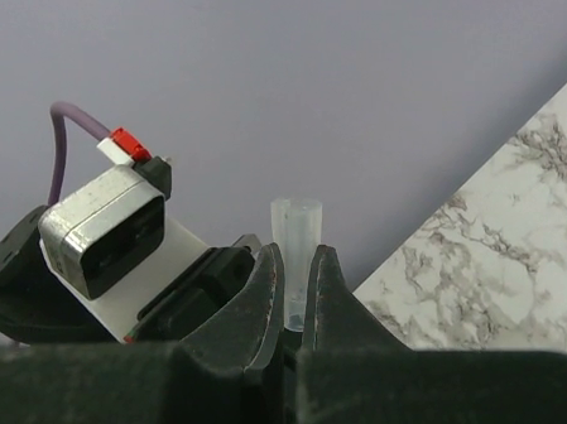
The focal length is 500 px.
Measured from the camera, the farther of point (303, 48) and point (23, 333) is point (303, 48).
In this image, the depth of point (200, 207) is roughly 63.5 cm.
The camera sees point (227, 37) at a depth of 54.5 cm.
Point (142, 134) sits 57.8 cm from the camera.
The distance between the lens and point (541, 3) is 59.4 cm.
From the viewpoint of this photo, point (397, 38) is 58.1 cm away.
